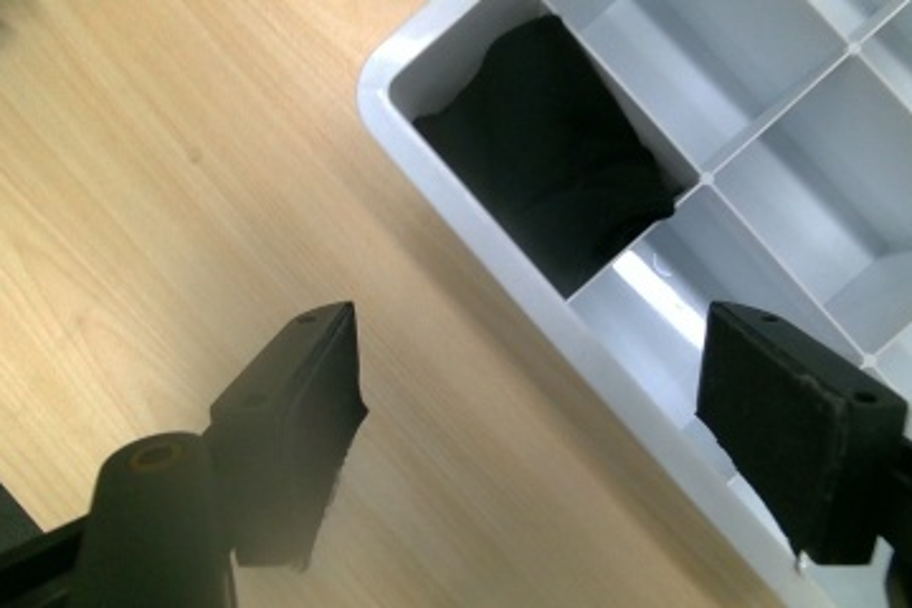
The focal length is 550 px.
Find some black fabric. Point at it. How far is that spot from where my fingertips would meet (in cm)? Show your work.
Where the fingertips would meet: pixel (526, 335), depth: about 11.2 cm
Black fabric: pixel (533, 138), depth: about 16.7 cm
Forward = object depth - fingertip depth = 16.7 - 11.2 = 5.5 cm
Right of the fingertips: about 0.6 cm
Down from the fingertips: about -5.7 cm
Straight-line distance = sqrt(forward^2 + right^2 + down^2) = sqrt(5.5^2 + 0.6^2 + (-5.7)^2) = 7.9 cm
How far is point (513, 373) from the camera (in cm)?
22.1
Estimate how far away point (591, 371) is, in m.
0.139
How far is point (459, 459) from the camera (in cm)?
22.2
